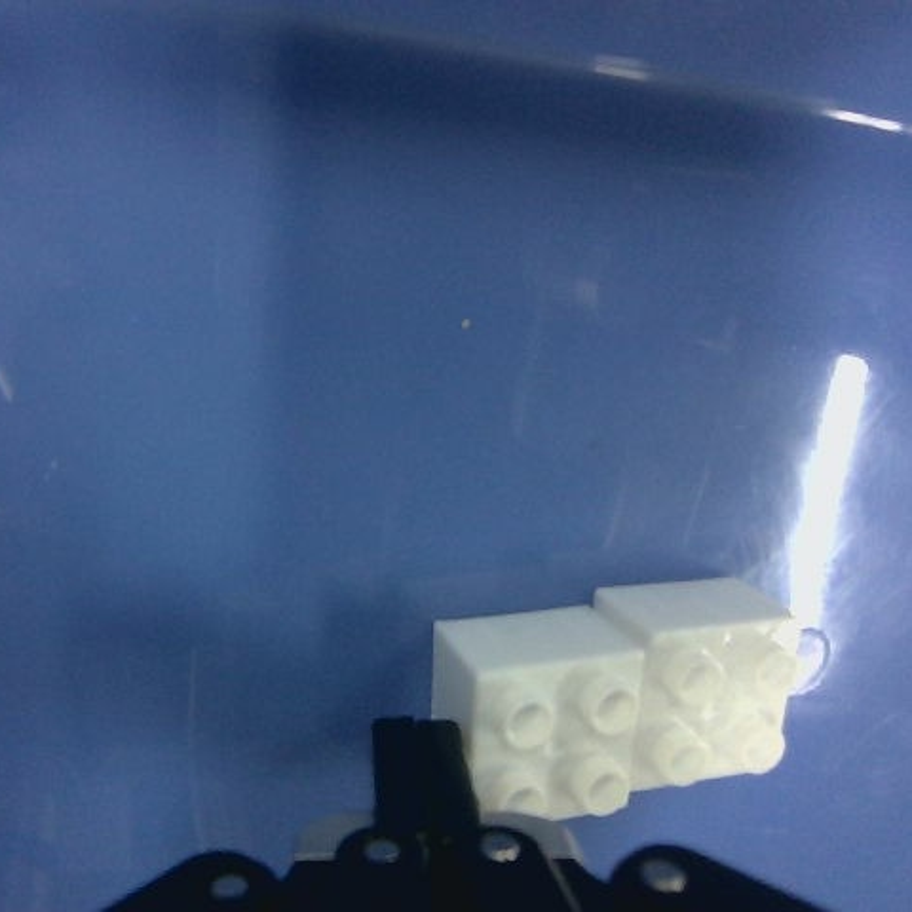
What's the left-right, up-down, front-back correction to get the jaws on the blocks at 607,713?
Right: 3.3 centimeters, up: 1.4 centimeters, back: 0.6 centimeters.
